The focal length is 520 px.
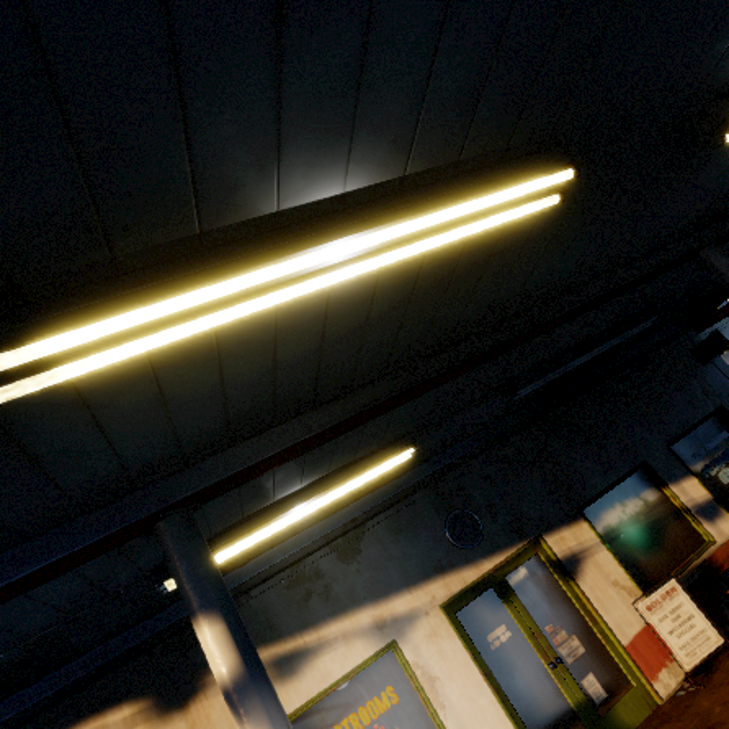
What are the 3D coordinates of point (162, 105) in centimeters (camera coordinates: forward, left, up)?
(160, 61, 78)

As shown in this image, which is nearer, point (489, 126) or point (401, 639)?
point (489, 126)

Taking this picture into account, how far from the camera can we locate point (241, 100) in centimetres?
172

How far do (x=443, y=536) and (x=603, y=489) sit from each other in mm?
2861

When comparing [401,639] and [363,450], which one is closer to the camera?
[363,450]

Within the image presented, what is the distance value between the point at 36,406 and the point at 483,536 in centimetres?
659

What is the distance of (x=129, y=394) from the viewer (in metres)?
2.63

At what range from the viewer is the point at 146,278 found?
199cm

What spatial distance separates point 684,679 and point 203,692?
6.30 meters

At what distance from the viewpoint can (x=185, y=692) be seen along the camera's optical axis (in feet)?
20.1

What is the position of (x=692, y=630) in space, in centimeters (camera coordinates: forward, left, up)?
(695, -444, -360)

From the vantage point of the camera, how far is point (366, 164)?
88.8 inches

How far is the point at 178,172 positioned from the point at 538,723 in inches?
299

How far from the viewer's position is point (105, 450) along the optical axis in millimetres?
2907

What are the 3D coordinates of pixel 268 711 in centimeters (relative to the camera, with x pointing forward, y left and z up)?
(305, 56, -203)

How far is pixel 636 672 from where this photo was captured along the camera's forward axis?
6988 millimetres

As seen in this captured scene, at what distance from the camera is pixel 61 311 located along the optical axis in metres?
1.85

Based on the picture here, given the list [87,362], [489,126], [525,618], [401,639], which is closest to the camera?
[87,362]

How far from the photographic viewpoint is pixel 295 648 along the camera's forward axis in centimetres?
652

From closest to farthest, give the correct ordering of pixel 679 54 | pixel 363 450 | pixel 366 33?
pixel 366 33 < pixel 679 54 < pixel 363 450

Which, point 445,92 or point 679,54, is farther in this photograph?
point 679,54

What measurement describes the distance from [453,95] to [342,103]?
559 mm

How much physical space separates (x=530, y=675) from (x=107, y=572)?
18.1 feet
